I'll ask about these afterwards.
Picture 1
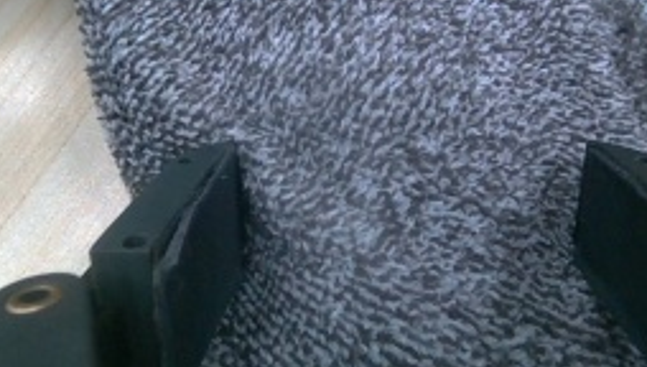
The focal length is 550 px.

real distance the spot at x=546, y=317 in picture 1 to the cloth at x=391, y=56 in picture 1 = 5.7 centimetres.
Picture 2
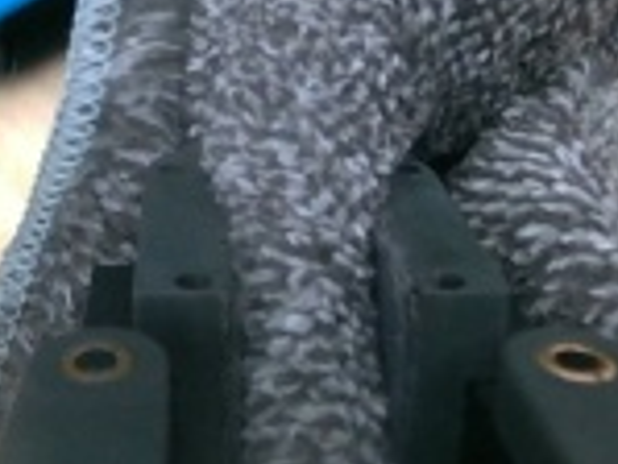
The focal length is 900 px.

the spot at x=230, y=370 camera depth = 7.0 centimetres.
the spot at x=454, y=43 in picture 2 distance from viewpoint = 8.2 centimetres.
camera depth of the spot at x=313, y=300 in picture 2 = 7.4 centimetres.
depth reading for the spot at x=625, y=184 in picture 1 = 7.9 centimetres.
